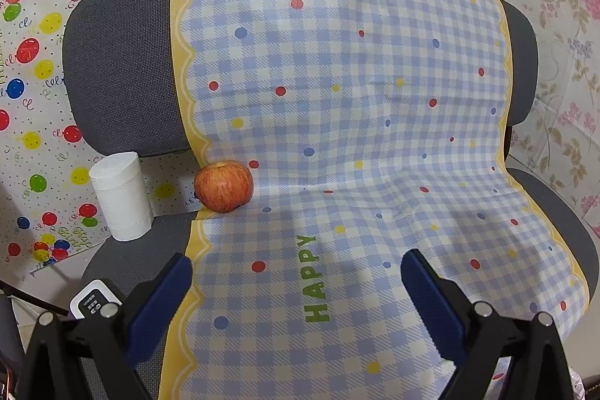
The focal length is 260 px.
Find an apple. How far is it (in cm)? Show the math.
Position in the image: (225, 185)
Endpoints: (197, 197), (250, 173)
Apparent size = √((250 − 197)² + (197 − 173)²) = 58 px
True size ≈ 7.9 cm
Depth = focal length × true size / apparent size = 260 × 7.9 / 58 = 35.4 cm
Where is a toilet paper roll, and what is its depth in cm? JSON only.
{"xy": [117, 178], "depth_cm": 26.3}
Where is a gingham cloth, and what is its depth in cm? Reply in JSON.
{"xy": [377, 53], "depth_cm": 31.9}
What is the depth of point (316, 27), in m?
0.278
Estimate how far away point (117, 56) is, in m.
0.249
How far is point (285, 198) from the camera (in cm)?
38.0
